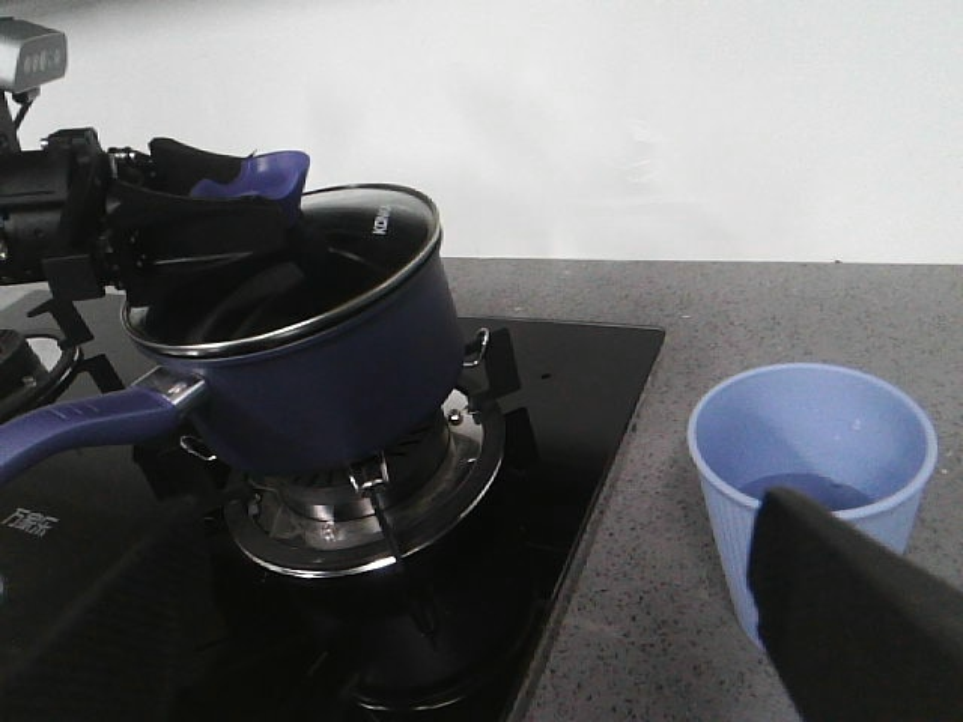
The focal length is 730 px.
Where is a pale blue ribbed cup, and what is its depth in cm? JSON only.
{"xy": [834, 432], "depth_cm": 30.5}
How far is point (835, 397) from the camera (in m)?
0.30
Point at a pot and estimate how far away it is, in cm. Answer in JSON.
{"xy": [303, 364], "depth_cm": 33.2}
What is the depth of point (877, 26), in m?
0.47
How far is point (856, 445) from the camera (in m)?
0.30
